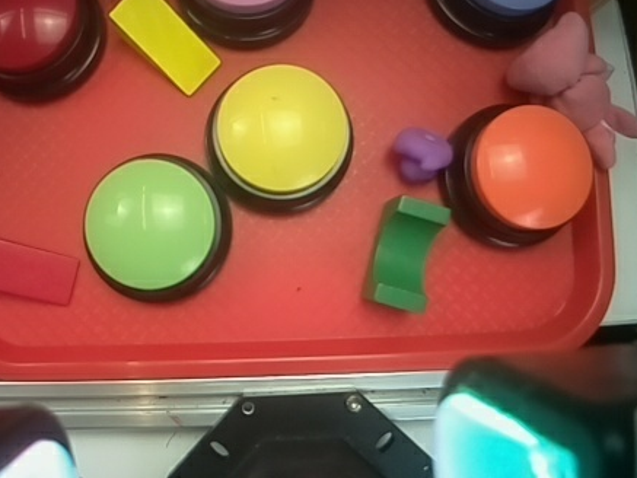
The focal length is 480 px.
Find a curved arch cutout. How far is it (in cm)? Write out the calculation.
Position in the image: (403, 252)
Edge pixels: (391, 308), (421, 200)
Span in the image = sqrt((421 - 391)^2 + (308 - 200)^2) = 112 px
Real span ≈ 6.2 cm
Depth = focal length * real span / span in the image = 480 * 6.2 / 112 = 26.6 cm
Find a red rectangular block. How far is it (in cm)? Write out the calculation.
Position in the image: (22, 268)
Edge pixels: (14, 294), (26, 246)
Span in the image = sqrt((26 - 14)^2 + (294 - 246)^2) = 49 px
Real span ≈ 3.0 cm
Depth = focal length * real span / span in the image = 480 * 3.0 / 49 = 29.4 cm
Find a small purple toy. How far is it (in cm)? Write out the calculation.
Position in the image: (417, 153)
Edge pixels: (395, 155), (452, 155)
Span in the image = 452 - 395 = 57 px
Real span ≈ 3.1 cm
Depth = focal length * real span / span in the image = 480 * 3.1 / 57 = 26.1 cm
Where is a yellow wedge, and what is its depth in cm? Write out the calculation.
Position in the image: (162, 35)
Edge pixels: (147, 56), (182, 21)
Span in the image = sqrt((182 - 147)^2 + (56 - 21)^2) = 49 px
Real span ≈ 3.0 cm
Depth = focal length * real span / span in the image = 480 * 3.0 / 49 = 29.4 cm
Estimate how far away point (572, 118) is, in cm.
26.6
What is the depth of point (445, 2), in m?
0.287
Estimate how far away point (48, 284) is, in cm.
28.6
